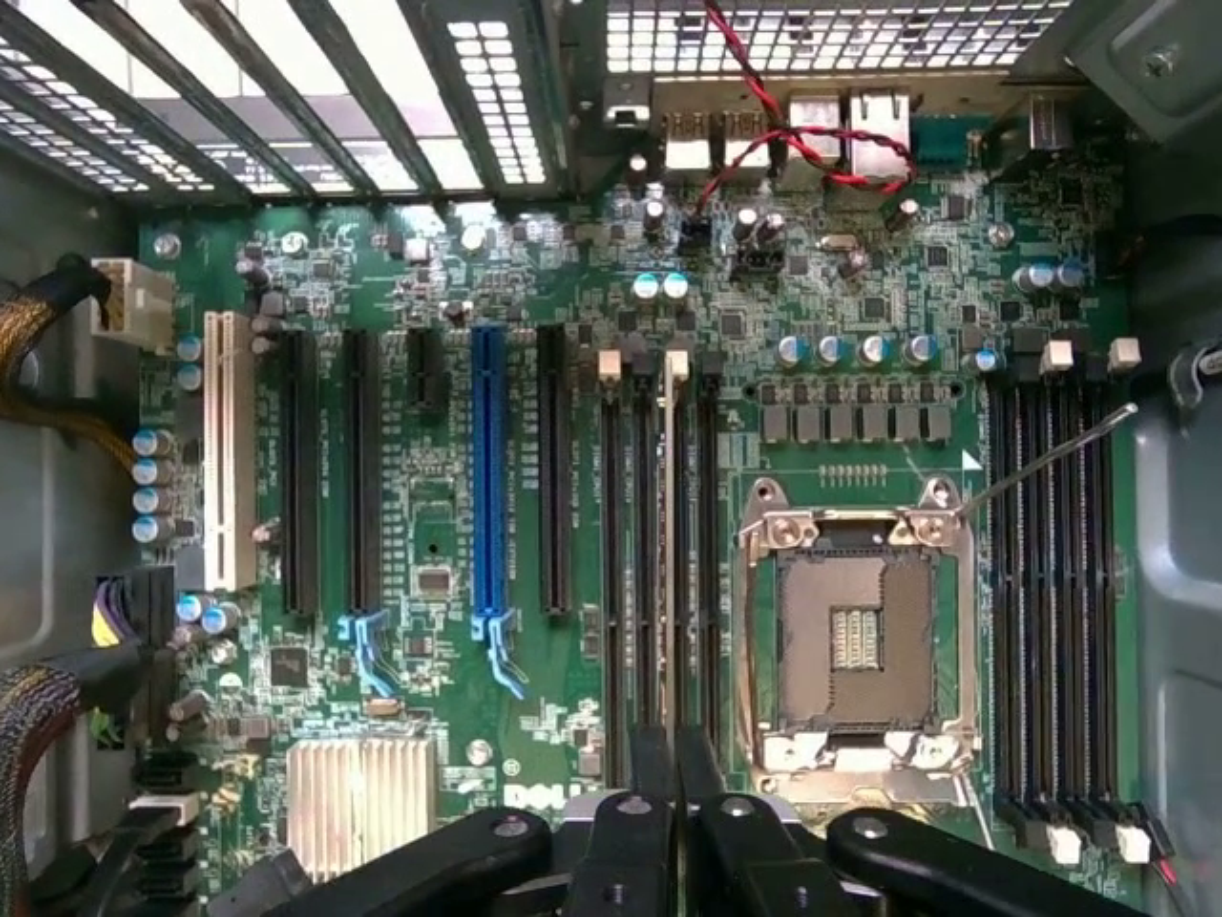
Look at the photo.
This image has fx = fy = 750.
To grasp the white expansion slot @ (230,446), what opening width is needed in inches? about 0.6 inches
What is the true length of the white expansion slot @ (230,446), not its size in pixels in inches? about 3.3 inches
